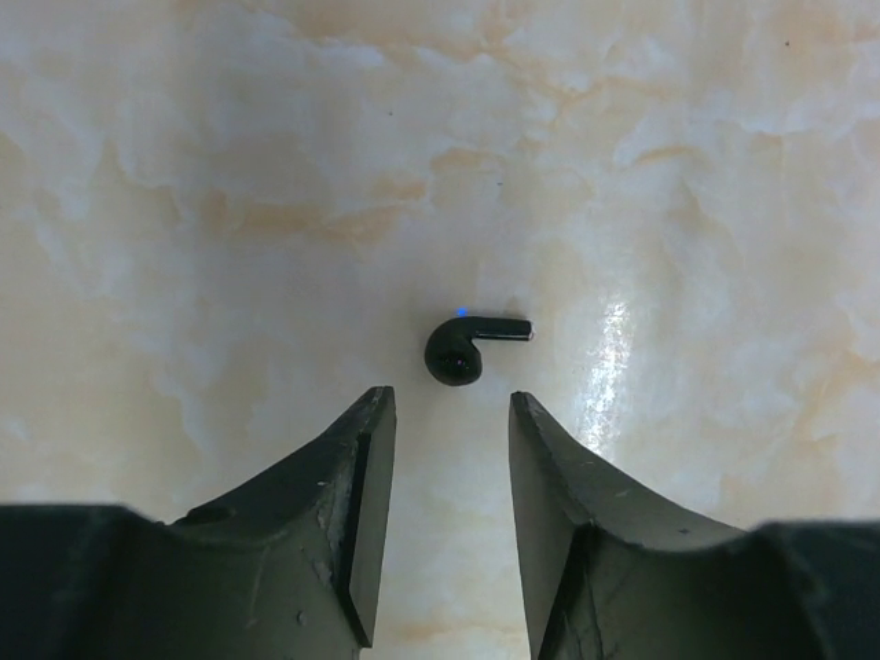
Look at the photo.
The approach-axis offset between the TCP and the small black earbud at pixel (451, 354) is 0.8 in.
